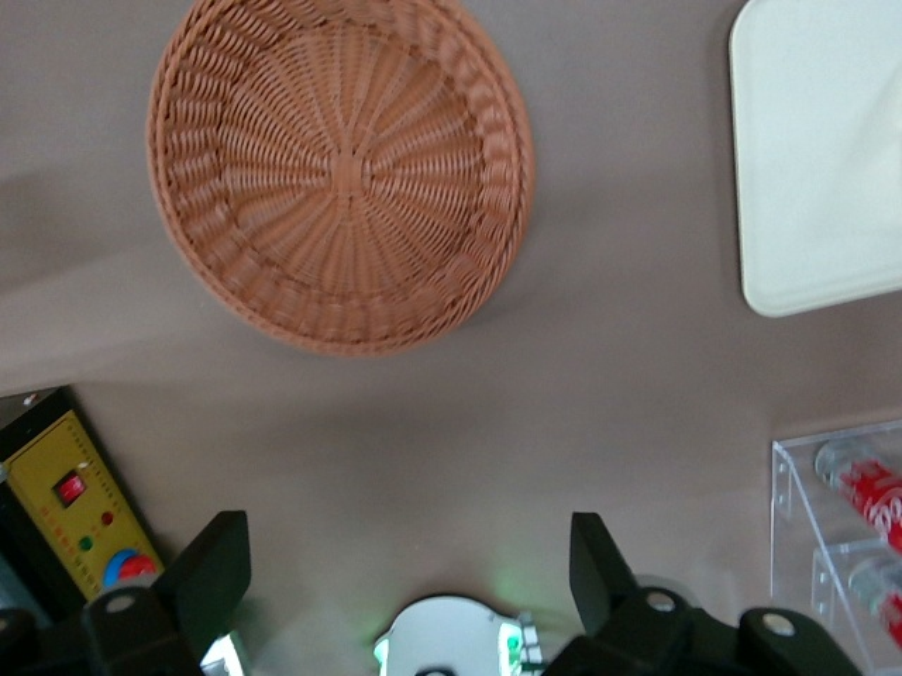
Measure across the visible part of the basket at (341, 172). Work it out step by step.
Real size ≈ 28.9 cm
Opposite edges: (151, 178), (532, 178)
Size in pixels = 532 - 151 = 381 px
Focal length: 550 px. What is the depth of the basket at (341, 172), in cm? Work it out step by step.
Depth = focal length · real size / size in pixels = 550 · 28.9 / 381 = 41.7 cm
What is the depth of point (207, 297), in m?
0.512
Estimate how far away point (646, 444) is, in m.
0.570
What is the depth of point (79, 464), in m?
0.545
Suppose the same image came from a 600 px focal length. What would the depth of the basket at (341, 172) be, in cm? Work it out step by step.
Depth = focal length · real size / size in pixels = 600 · 28.9 / 381 = 45.5 cm
